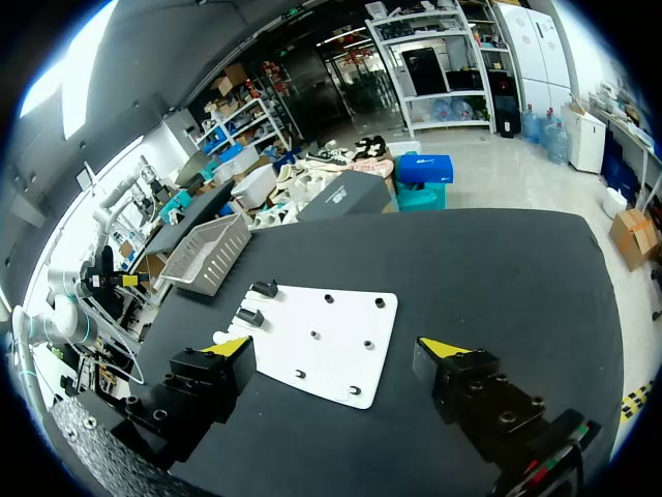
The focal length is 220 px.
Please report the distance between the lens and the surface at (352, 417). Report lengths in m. 0.210 metres
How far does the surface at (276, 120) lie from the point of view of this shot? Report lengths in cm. 290.9 centimetres
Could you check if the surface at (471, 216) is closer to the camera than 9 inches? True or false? False
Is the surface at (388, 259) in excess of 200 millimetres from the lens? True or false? True
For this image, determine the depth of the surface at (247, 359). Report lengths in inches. 3.9 inches
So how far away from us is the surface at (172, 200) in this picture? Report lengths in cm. 162.9 centimetres
